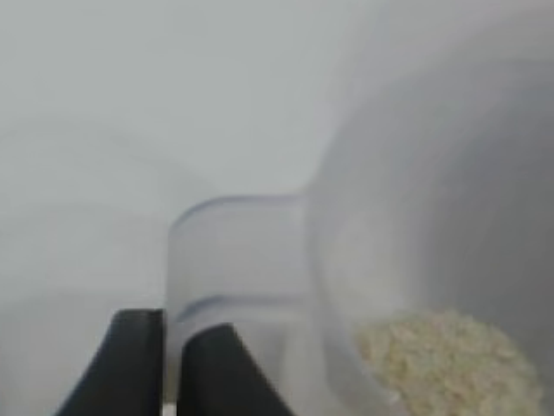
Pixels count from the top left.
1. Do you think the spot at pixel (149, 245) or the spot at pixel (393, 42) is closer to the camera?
The spot at pixel (149, 245).
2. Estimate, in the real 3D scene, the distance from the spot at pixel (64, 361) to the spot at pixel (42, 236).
3.1 cm.
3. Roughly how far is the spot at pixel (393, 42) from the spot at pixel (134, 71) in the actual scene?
7.7 cm.
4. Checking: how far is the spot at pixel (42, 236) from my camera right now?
19.5 cm.
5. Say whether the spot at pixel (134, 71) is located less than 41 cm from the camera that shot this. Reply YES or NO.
YES.
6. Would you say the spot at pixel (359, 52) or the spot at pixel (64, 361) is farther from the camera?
The spot at pixel (359, 52).
